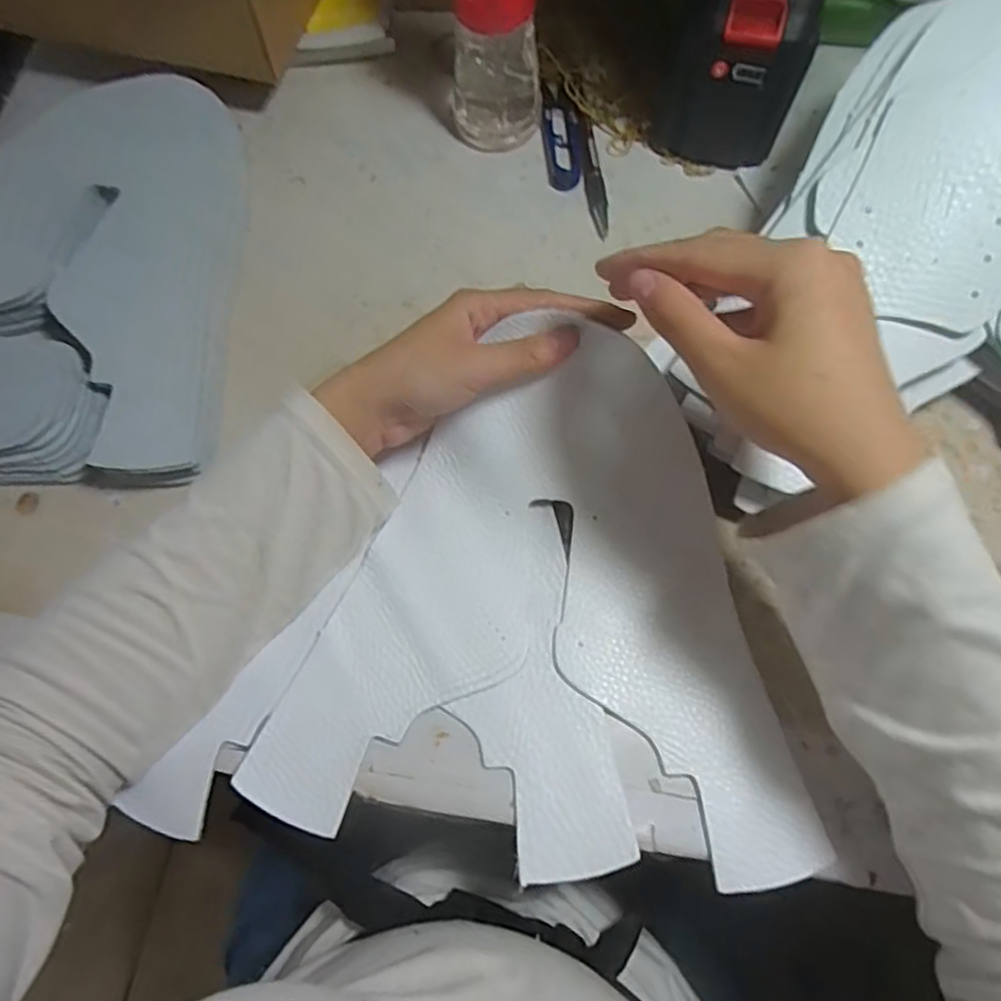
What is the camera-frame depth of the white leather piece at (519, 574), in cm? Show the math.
Opposite edges: (115, 806), (816, 806)
True size parallel to the image plane ~ 33.7 cm
Size in the image = 816 - 115 = 701 px
Focal length ~ 670 px
Distance from the camera = focal length * true size / size in the image = 670 * 33.7 / 701 = 32.2 cm
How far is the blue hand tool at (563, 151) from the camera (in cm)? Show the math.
Opposite edges: (549, 98), (563, 192)
True size parallel to the image plane ~ 6.4 cm
Size in the image = sqrt((563 - 549)**2 + (192 - 98)**2) = 95 px
Distance from the camera = focal length * true size / size in the image = 670 * 6.4 / 95 = 45.1 cm
